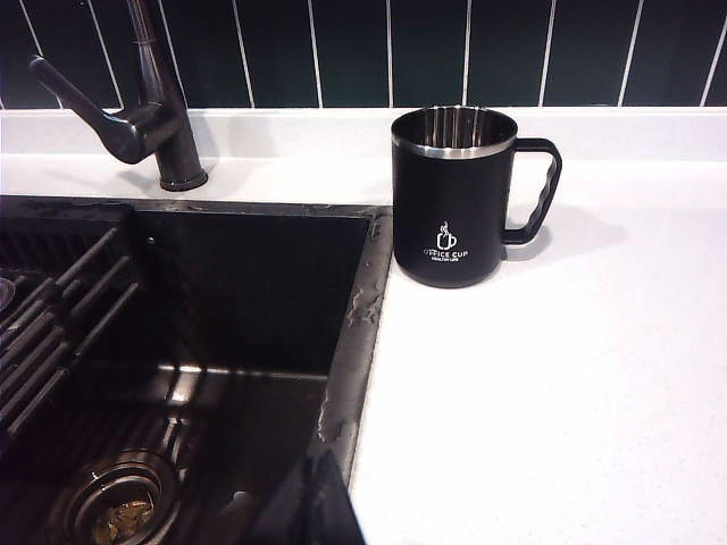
Suppose a lens blur is added that grows stronger with distance from the camera. Which of the mug or the drain would be more blurred?
the drain
Suppose another picture is butted against this photo's left edge. Is the drain nearer that shared border than the opposite edge?
yes
Reading the picture as a north-up map, is the mug further south than the drain?
no
Name the side of the mug where the drain is, right or left.
left
A shout from the camera bounces off each object. Which of the drain or the mug sends its echo back slower?
the drain
